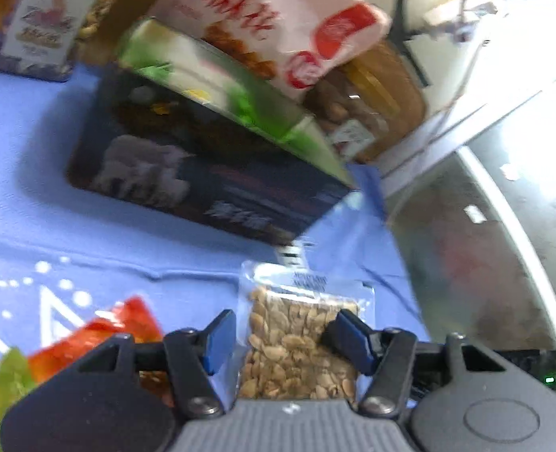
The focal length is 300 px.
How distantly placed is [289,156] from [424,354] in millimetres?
135

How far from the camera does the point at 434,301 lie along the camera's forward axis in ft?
1.664

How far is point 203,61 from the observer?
22.3cm

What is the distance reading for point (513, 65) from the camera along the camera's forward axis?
0.413m

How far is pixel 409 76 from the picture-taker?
407mm

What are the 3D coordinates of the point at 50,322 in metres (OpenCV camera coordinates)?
(-0.098, 0.038, 0.093)

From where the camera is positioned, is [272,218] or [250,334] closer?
[250,334]

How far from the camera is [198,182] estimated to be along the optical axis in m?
0.175

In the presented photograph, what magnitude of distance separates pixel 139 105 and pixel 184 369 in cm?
11.8

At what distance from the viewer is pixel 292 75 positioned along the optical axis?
0.882ft

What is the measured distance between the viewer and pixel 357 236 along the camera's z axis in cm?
36.5

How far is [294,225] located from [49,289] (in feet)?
0.602

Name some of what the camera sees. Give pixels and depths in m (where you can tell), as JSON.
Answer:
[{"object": "red packet", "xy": [96, 332], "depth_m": 0.106}, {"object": "dark open box", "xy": [204, 172], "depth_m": 0.170}, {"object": "pink snack bag", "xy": [280, 24], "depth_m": 0.227}, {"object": "green packet", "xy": [0, 396]}]

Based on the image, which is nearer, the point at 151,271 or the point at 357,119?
the point at 151,271

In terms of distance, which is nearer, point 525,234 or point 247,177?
point 247,177

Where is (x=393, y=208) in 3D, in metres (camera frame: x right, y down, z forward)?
(0.243, -0.040, 0.593)

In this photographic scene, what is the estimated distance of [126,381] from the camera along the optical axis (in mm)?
60

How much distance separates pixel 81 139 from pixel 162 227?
7.6 centimetres
